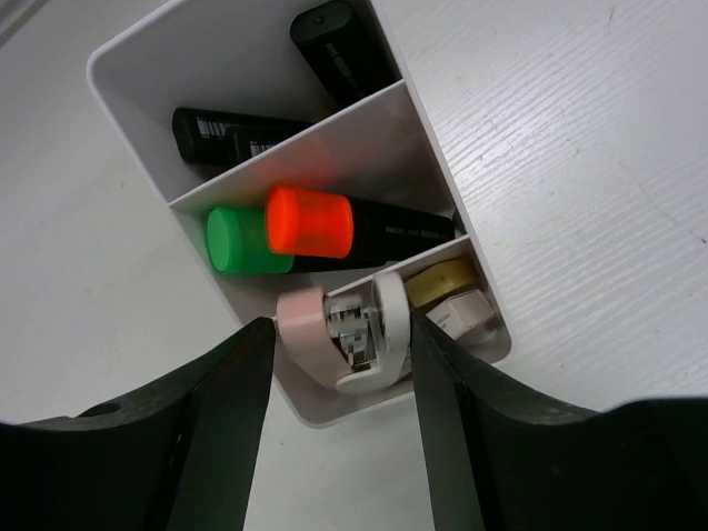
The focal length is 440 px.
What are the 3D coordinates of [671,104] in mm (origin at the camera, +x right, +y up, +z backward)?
(158, 80, -216)

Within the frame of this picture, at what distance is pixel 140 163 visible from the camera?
15.2 cm

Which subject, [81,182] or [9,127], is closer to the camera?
[81,182]

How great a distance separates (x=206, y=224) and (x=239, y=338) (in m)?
0.064

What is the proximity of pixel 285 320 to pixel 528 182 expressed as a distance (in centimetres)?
15.4

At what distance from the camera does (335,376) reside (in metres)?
0.160

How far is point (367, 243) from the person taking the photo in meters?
0.190

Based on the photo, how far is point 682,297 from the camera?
0.210 m

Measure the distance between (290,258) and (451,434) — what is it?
0.113 m

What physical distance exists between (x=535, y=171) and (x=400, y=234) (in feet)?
0.287

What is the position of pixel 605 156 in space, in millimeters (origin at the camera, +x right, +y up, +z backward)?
(129, 56, -222)

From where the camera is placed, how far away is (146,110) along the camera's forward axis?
0.540 ft

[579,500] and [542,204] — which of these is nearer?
[579,500]

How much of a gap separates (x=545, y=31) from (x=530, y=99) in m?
0.038

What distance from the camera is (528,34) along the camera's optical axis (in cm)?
23.6

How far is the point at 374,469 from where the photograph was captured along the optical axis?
9.67 inches

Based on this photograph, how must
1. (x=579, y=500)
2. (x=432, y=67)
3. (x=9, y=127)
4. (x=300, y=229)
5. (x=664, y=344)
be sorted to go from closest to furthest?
(x=579, y=500) < (x=300, y=229) < (x=664, y=344) < (x=432, y=67) < (x=9, y=127)

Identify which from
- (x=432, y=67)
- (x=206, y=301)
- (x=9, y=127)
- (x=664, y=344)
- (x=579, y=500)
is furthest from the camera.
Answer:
(x=9, y=127)

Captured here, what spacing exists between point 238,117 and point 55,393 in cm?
25.3

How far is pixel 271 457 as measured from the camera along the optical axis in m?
0.262

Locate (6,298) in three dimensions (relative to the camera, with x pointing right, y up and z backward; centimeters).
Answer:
(-26.0, -2.4, -32.6)

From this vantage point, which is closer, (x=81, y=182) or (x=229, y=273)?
(x=229, y=273)

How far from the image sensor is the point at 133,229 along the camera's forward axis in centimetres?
29.8
